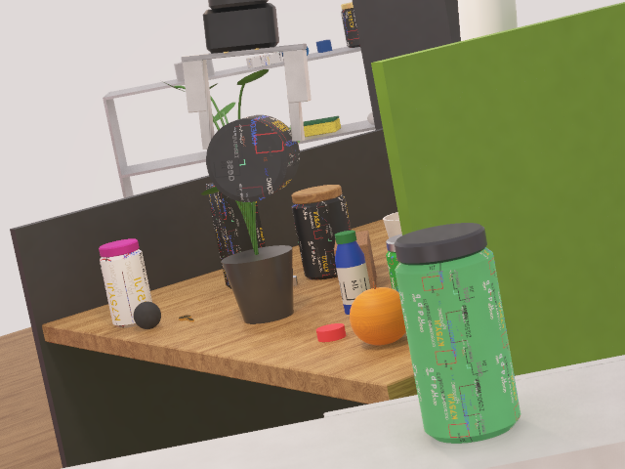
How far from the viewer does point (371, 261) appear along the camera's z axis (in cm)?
248.8

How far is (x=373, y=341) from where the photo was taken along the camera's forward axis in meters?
2.111

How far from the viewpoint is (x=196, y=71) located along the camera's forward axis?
1.747 meters

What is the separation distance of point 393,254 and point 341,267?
0.350ft

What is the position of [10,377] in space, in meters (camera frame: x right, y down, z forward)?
(-1.132, 0.536, 6.115)

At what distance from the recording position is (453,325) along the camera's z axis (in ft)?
3.613

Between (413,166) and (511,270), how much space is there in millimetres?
187

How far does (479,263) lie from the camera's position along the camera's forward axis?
1.102 m

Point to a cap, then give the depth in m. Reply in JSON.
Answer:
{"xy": [331, 332], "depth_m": 2.203}

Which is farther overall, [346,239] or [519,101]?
[346,239]

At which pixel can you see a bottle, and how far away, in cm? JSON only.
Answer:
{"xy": [351, 268], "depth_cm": 232.9}

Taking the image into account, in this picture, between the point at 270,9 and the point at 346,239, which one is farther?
the point at 346,239

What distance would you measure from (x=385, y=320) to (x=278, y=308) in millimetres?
334

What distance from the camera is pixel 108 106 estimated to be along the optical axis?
433.7 cm

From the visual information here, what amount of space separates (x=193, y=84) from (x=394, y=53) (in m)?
1.915

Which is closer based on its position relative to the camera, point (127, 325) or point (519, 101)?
point (519, 101)

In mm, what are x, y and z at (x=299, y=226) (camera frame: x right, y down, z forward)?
(-21, -13, 2634)

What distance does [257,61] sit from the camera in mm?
4324

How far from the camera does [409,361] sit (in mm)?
2025
